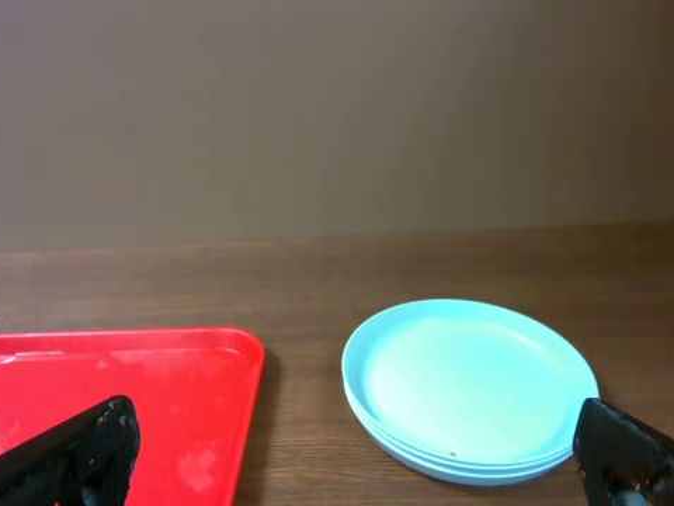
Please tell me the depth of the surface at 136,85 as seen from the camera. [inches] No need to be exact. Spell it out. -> twenty-two inches
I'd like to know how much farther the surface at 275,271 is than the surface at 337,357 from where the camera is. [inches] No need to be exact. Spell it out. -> six inches
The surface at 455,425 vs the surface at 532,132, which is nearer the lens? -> the surface at 455,425
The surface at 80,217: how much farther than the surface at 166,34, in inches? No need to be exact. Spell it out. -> four inches
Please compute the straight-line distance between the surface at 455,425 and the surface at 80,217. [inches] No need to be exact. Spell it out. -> twenty-two inches
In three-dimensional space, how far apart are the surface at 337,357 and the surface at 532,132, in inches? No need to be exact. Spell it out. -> sixteen inches
